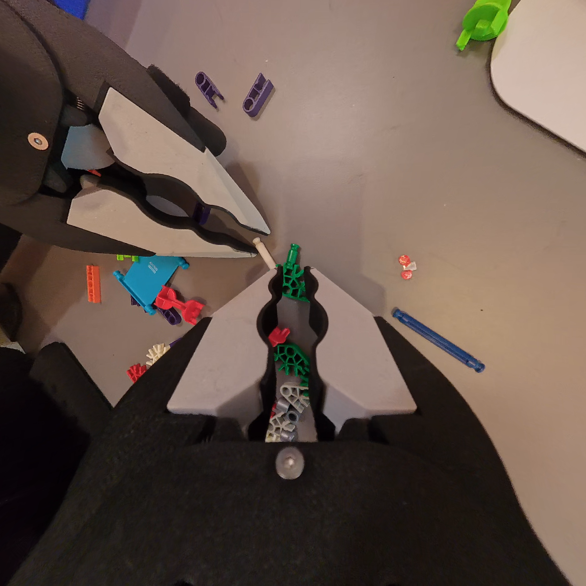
Check whether the distance from the camera to the spot at pixel (79,199) exceeds 5 cm. Answer yes or no. Yes
Is the camera closer to the spot at pixel (229,325) than to the spot at pixel (216,0)? Answer yes or no. Yes
Range to the spot at pixel (424,89)? 13.3 cm
Checking: how far is the spot at pixel (492,251) from my camera right now? 13.3 cm
How far into the scene is the spot at pixel (286,104), counting from the camera? 16.1 cm
Is the spot at pixel (199,93) out past 9 cm from the camera? Answer yes or no. Yes
